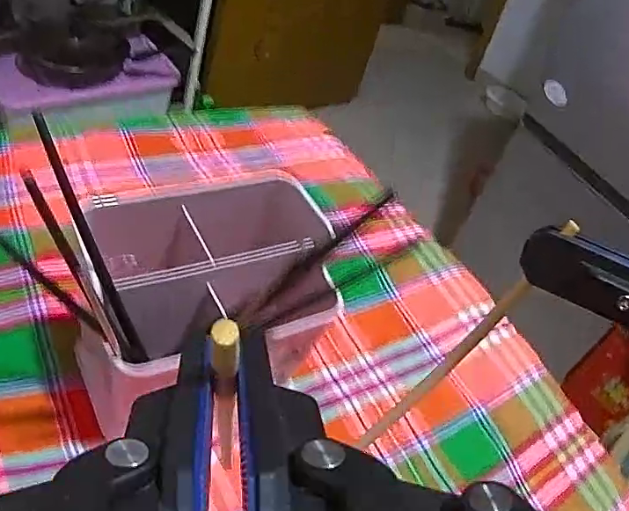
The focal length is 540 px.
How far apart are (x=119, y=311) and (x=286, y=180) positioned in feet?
0.468

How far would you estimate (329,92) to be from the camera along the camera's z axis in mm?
2200

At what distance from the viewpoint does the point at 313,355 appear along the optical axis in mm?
438

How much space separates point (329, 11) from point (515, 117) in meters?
1.345

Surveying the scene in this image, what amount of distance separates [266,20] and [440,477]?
1603mm

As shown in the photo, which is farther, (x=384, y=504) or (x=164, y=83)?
(x=164, y=83)

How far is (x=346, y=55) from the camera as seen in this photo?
6.920 feet

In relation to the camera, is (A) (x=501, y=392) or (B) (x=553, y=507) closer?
(B) (x=553, y=507)

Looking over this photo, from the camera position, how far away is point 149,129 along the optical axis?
0.597m

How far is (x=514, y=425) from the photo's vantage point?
438 millimetres

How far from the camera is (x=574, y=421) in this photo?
0.459 meters

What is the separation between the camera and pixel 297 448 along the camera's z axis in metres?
0.088

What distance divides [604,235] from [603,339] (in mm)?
325

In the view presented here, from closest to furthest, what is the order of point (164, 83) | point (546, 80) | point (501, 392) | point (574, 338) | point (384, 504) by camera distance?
point (384, 504)
point (501, 392)
point (546, 80)
point (574, 338)
point (164, 83)

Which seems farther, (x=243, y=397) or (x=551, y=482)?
(x=551, y=482)

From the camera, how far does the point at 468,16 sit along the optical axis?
3711mm

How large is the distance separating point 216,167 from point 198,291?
292 mm

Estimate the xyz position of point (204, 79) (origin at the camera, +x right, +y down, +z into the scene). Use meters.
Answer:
(-0.352, -0.575, 1.679)

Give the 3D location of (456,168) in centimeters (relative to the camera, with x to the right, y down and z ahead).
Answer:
(60.8, -35.7, 222.9)

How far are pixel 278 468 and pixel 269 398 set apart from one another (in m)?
0.019

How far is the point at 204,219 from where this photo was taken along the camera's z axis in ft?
1.131

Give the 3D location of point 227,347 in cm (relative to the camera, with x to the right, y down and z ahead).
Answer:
(-1.7, 1.9, 10.8)

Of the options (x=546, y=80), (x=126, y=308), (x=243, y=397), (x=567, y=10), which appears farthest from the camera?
(x=567, y=10)
